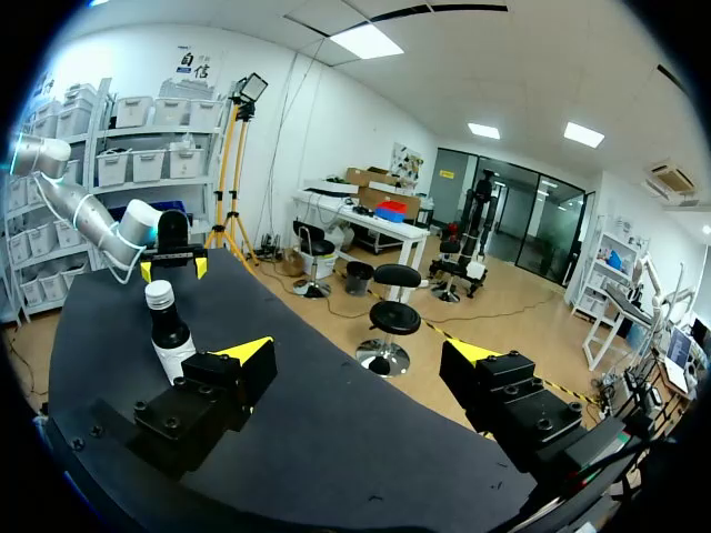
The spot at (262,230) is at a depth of 2.63 meters.
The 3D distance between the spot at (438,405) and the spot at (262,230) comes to 2.54 meters.
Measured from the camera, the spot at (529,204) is 4.03 meters away.
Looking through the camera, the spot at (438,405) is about 1.14 meters away.
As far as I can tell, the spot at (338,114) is 2.72 meters from the camera.
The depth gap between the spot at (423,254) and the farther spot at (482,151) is 0.79 meters.
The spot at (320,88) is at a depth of 2.32 meters.
